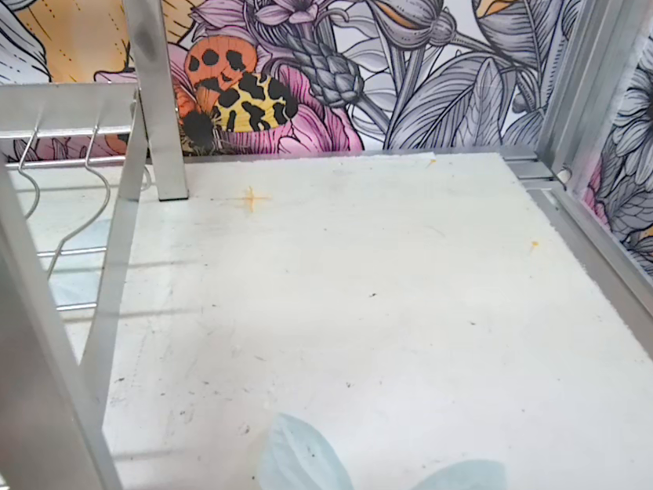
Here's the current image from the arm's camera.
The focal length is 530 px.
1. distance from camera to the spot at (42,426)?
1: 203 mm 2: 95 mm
2
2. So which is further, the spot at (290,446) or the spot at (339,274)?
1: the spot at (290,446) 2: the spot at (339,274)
2
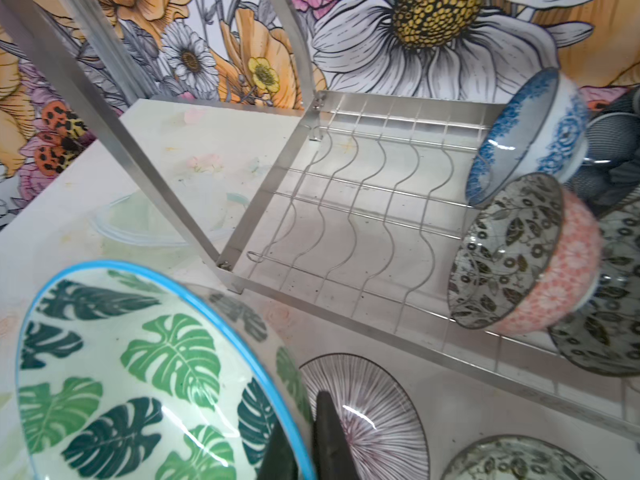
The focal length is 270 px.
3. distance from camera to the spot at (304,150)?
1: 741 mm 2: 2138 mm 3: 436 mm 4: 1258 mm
3
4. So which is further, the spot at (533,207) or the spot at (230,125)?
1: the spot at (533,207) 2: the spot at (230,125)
2
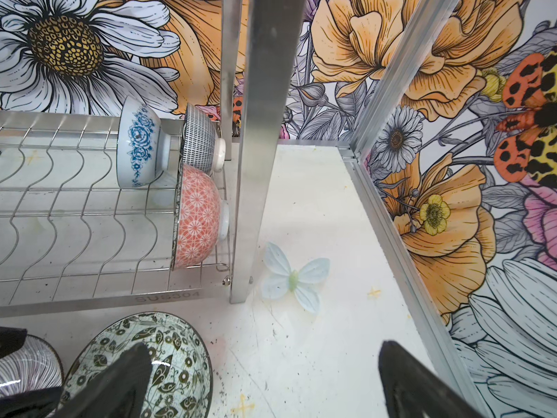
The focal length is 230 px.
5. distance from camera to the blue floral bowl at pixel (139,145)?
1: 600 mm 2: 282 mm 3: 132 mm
2
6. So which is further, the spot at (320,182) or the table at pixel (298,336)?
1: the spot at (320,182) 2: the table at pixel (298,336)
1
